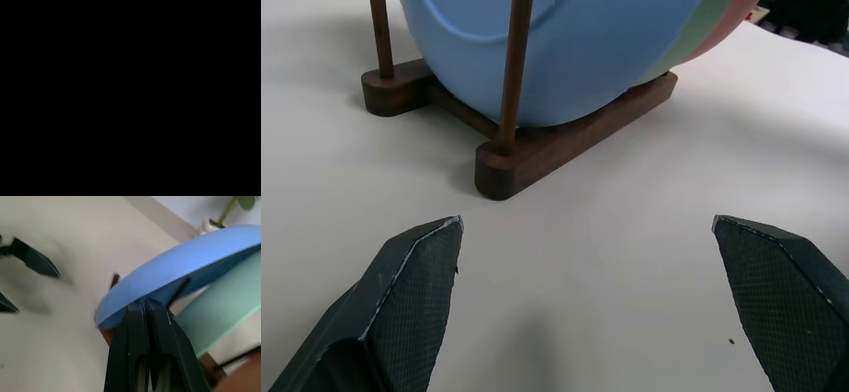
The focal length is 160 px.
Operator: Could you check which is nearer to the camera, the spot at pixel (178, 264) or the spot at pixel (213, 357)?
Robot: spot at pixel (178, 264)
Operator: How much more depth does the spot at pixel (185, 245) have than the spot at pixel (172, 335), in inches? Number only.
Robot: 1.1
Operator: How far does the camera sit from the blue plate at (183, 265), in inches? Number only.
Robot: 3.3
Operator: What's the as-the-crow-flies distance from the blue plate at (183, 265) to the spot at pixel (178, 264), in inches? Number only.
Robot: 0.1
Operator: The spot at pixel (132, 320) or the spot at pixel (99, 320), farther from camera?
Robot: spot at pixel (99, 320)
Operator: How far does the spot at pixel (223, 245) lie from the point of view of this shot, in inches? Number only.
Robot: 3.3
